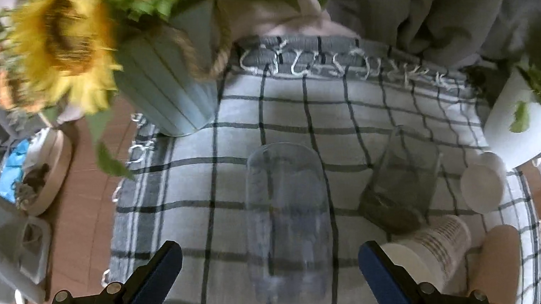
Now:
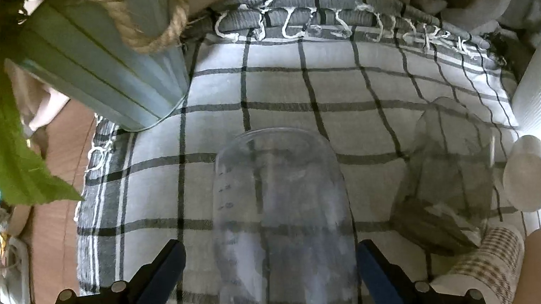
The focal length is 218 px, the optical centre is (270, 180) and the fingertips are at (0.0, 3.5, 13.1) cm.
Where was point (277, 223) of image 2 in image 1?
[281, 206]
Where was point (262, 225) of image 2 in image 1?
[271, 207]
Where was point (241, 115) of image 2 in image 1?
[259, 133]
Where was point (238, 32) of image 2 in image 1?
[257, 66]
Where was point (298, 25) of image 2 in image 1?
[304, 64]
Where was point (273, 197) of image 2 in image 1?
[279, 188]
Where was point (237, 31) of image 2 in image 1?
[256, 65]
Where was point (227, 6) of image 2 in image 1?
[250, 44]
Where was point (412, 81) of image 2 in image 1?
[388, 112]
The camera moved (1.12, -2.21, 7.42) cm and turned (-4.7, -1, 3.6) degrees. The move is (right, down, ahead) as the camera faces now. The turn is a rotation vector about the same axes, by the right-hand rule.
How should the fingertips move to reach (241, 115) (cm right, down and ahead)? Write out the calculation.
Same point in image 1: (259, 133)
Lens distortion: small
Corrected for the turn = (259, 133) rotated by (4.7, 1, -3.6) degrees = (259, 115)
Disparity in x = 259 - 241 = 18 px
Pixels from centre = 259 - 270 = -11 px
Depth = (focal length * move right - pixels from centre * move ahead) / disparity = (218 * 1.12 - (-11) * 7.42) / 18 = (244.16 - (-81.62)) / 18 = 325.78 / 18 = 18.1 cm
Right of the camera ~ -2.4 cm
Down from the camera ~ -5.6 cm
Offset = (right, down, depth) - fingertips = (-2.4, -5.6, 18.1) - (0.0, 3.5, 13.1) = (-2.4, -9.1, 5.0) cm
If I closed now, would that point be between the fingertips? no
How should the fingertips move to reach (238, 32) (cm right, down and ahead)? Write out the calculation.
Same point in image 1: (257, 66)
Lens distortion: too large to triangulate
Depth by eye ~ 21.5 cm
Right of the camera ~ -3.8 cm
Down from the camera ~ -17.7 cm
Offset = (right, down, depth) - fingertips = (-3.8, -17.7, 21.5) - (0.0, 3.5, 13.1) = (-3.8, -21.2, 8.4) cm
If I closed now, would that point be between the fingertips? no
